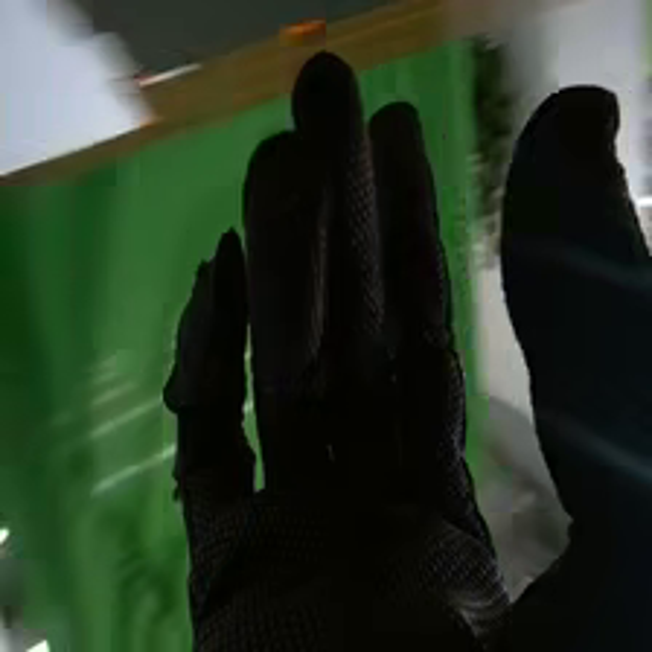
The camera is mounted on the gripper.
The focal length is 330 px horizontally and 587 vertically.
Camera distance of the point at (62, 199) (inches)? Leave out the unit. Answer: 42.1
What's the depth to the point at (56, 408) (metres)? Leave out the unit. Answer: 1.108
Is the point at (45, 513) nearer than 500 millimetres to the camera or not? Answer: No
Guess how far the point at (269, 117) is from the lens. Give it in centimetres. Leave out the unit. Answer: 124.3
